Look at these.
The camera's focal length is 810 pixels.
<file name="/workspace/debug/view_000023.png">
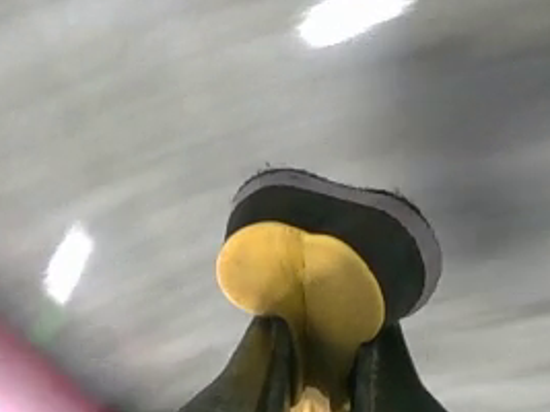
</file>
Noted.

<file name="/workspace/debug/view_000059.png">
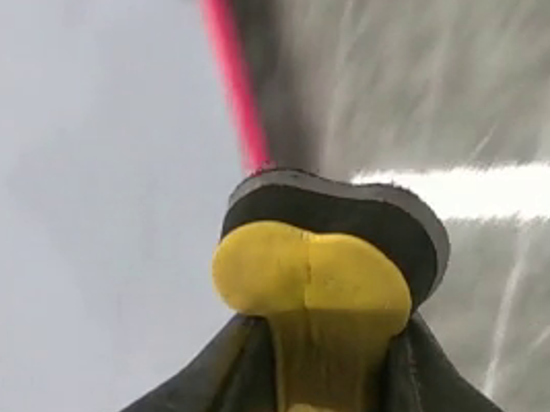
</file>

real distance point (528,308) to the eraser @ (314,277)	6.3 inches.
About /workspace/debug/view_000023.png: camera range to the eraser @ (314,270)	4.6 inches.
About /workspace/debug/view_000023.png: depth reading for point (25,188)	10.2 inches.
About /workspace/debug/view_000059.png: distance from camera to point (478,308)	10.6 inches.
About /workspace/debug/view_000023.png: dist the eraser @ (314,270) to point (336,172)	3.0 inches.
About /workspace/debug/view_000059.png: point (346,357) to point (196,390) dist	1.3 inches.
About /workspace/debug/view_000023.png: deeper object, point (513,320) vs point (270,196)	Point (513,320).
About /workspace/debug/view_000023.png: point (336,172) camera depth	7.5 inches.
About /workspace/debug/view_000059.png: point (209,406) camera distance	3.8 inches.
